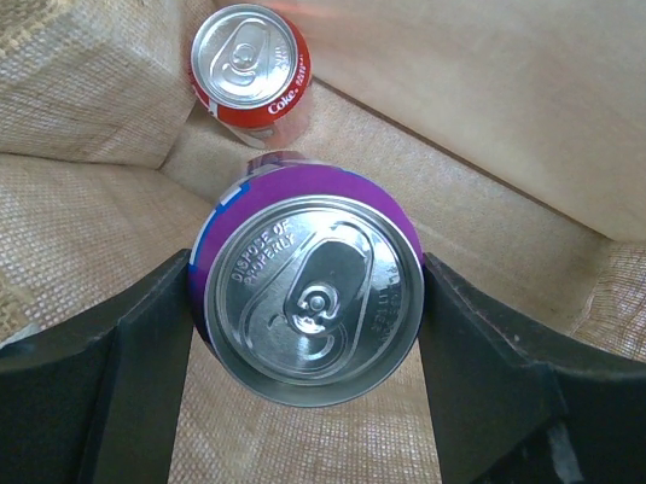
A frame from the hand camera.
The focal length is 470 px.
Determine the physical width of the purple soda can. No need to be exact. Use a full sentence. The estimated width of the purple soda can is 6 cm.
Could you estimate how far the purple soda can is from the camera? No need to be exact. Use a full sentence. The scene depth at the purple soda can is 11 cm.
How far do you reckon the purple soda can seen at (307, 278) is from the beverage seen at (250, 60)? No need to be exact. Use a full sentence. The distance from the purple soda can seen at (307, 278) to the beverage seen at (250, 60) is 16 cm.
